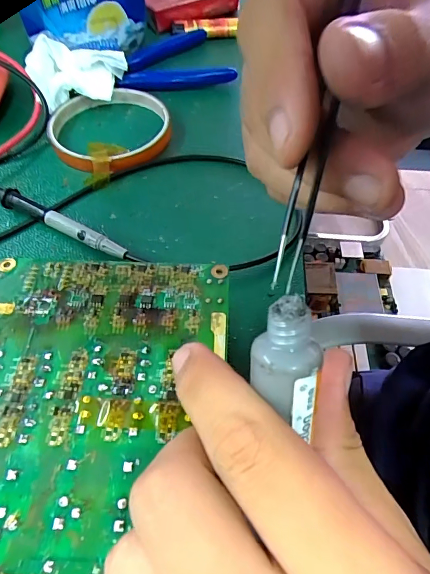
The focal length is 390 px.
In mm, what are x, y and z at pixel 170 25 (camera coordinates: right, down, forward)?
(-41, -240, 366)

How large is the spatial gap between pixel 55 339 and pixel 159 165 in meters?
0.152

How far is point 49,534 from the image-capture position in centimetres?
11.9

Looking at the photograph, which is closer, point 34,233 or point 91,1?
point 34,233

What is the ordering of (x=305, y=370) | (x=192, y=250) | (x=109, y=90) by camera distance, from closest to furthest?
1. (x=305, y=370)
2. (x=192, y=250)
3. (x=109, y=90)

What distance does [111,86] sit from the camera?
0.298 metres

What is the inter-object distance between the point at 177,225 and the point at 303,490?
0.180 metres

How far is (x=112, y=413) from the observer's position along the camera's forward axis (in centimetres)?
13.9

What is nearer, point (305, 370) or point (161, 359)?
point (305, 370)

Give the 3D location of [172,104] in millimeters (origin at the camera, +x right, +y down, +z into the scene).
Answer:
(-32, -139, 304)

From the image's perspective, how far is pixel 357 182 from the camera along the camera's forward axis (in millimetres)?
106

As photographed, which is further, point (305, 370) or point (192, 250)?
point (192, 250)

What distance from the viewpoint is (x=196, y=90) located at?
312mm

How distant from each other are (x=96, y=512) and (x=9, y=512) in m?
0.027

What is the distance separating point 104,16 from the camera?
1.016 feet

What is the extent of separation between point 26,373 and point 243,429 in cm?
9.8

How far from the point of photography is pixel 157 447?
0.438ft

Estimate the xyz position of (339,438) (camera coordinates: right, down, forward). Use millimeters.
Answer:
(36, 44, 112)

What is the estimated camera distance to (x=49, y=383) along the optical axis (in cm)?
14.6

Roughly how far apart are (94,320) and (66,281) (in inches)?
0.97

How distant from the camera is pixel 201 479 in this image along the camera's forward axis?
3.37 inches

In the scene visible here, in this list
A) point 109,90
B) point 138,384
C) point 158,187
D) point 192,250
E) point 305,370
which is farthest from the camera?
point 109,90

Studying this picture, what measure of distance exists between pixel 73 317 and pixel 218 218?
11.3cm
